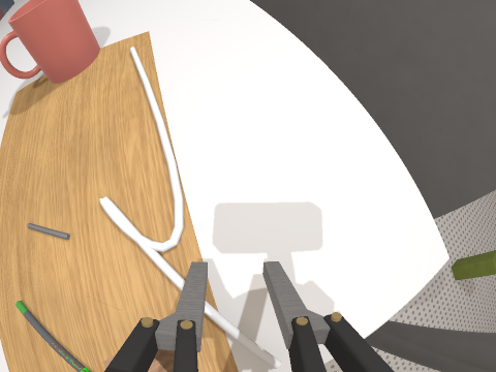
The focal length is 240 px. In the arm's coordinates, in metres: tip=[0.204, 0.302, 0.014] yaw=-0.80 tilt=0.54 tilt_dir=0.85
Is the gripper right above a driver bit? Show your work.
Driver bit: pixel (49, 231)
Going straight down, the gripper lands at: (235, 269)
Offset right in the image ≈ -0.150 m
Offset up in the image ≈ 0.018 m
Image right, in the arm's axes = (cos(yaw), sin(yaw)) = (cos(-0.80), sin(-0.80)) = (0.697, -0.717)
Image up, in the arm's axes = (-sin(yaw), cos(yaw)) = (0.717, 0.697)
Move = offset right × image right + offset up × image up = -0.150 × (0.697, -0.717) + 0.018 × (0.717, 0.697) = (-0.092, 0.120) m
New position = tip + move = (0.204, 0.302) + (-0.092, 0.120) = (0.112, 0.422) m
Distance to move = √((-0.092)² + 0.120²) = 0.151 m
Lined up (within 0.02 m)? 0.151 ≥ 0.02, so no
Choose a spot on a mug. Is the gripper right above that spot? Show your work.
Mug: pixel (52, 39)
Going straight down, the gripper lands at: (235, 269)
Offset right in the image ≈ -0.190 m
Offset up in the image ≈ 0.207 m
Image right, in the arm's axes = (cos(yaw), sin(yaw)) = (cos(-0.80), sin(-0.80)) = (0.697, -0.717)
Image up, in the arm's axes = (-sin(yaw), cos(yaw)) = (0.717, 0.697)
Move = offset right × image right + offset up × image up = -0.190 × (0.697, -0.717) + 0.207 × (0.717, 0.697) = (0.016, 0.281) m
New position = tip + move = (0.204, 0.302) + (0.016, 0.281) = (0.220, 0.583) m
Distance to move = √(0.016² + 0.281²) = 0.281 m
Lined up (within 0.02 m)? 0.281 ≥ 0.02, so no
